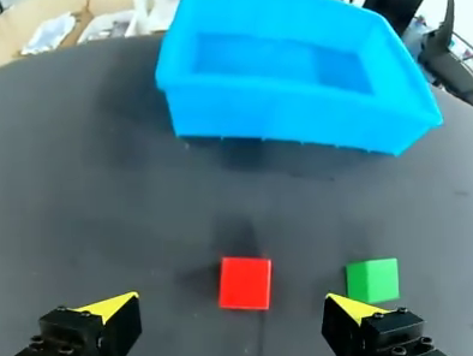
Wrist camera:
What's the grasp width for the red cube at <245, 283> (centimeters)?

3.1 cm

Say how far the green cube at <372, 280> is from the red cube at <245, 283>. (Unit: centimeters)

8.9 cm

Give me the depth of the green cube at <372, 280>. (Unit: centimeters)

15.0 cm

